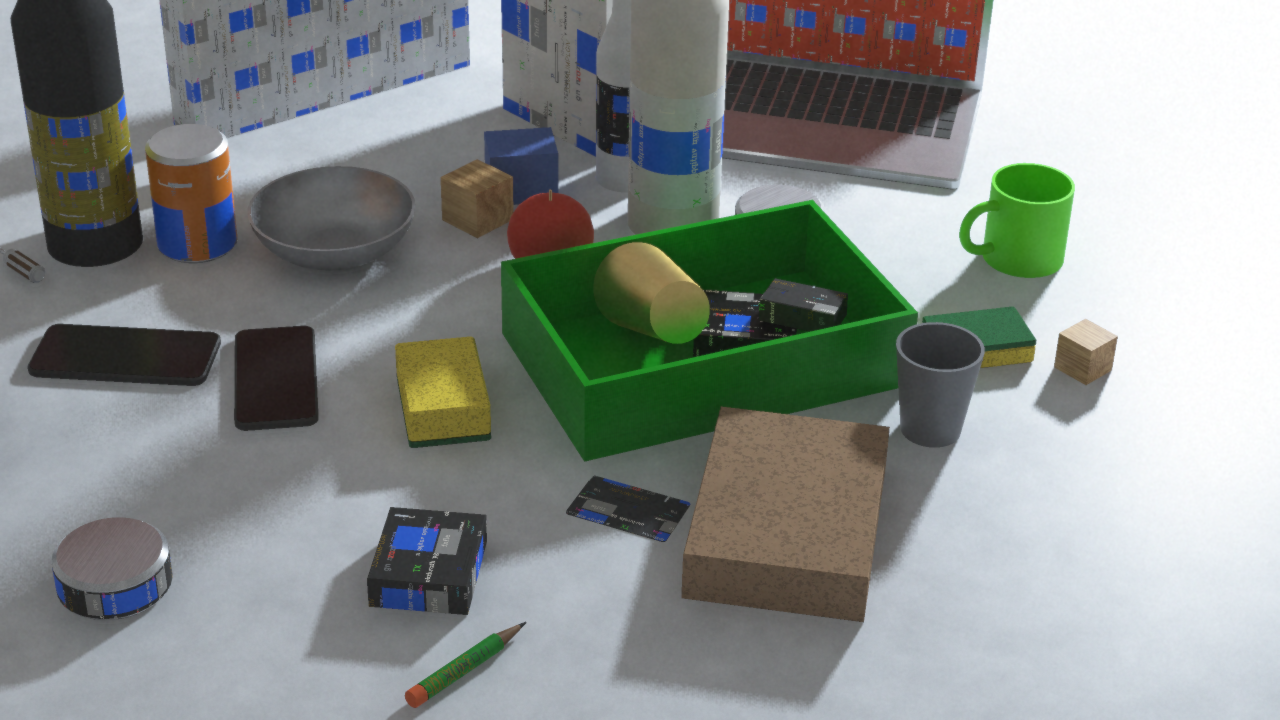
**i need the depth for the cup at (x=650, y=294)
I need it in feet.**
5.9

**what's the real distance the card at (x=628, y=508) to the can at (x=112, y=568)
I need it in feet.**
1.3

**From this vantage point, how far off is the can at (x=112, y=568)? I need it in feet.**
5.2

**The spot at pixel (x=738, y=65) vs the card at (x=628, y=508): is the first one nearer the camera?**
nope

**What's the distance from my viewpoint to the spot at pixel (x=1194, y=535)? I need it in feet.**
5.5

